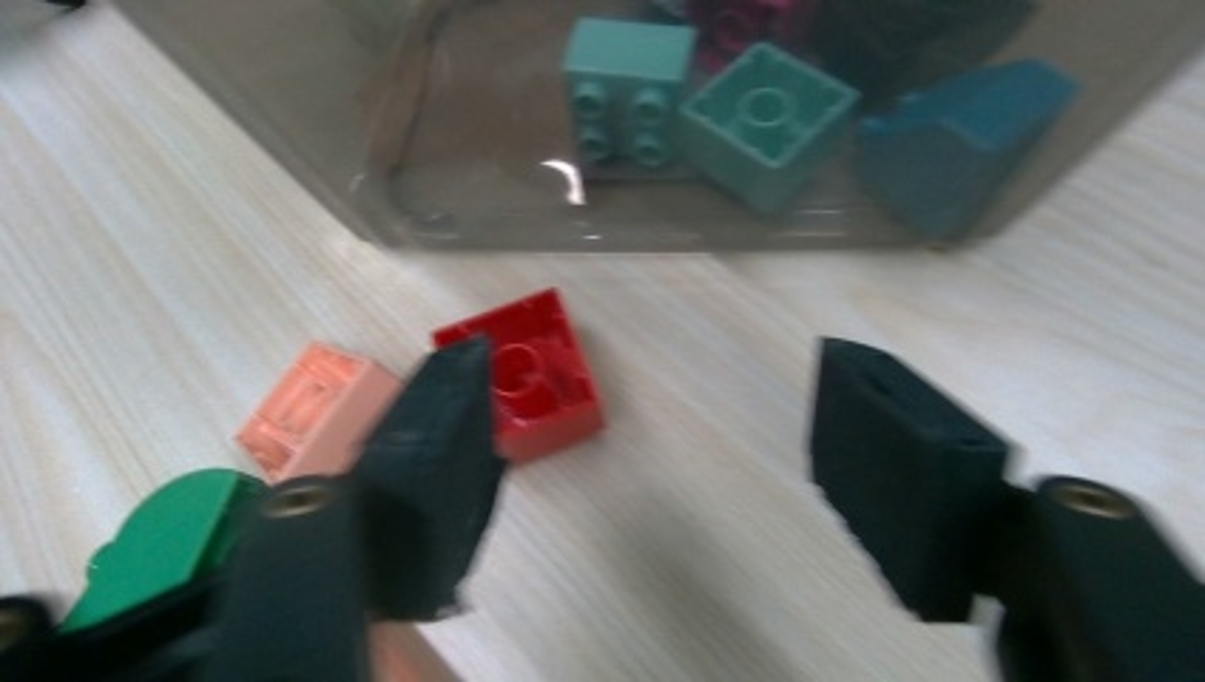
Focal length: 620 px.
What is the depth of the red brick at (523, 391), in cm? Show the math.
Real size ≈ 3.7 cm
Endpoints: (493, 311), (548, 454)
Size in pixels = √((548 − 493)² + (454 − 311)²) = 153 px
Depth = focal length × real size / size in pixels = 620 × 3.7 / 153 = 15.0 cm
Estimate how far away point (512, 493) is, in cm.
15.1
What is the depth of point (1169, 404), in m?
0.14
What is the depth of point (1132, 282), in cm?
15.8
